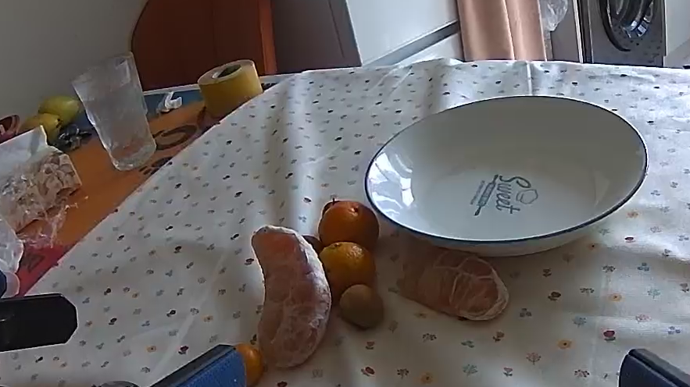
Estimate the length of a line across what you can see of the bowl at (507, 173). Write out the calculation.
Physical size ≈ 20.1 cm
Edges: (364, 188), (648, 165)
Apparent size = sqrt((648 - 364)^2 + (188 - 165)^2) = 285 px
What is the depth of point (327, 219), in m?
0.402
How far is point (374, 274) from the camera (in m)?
0.375
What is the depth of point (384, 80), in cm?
70.3
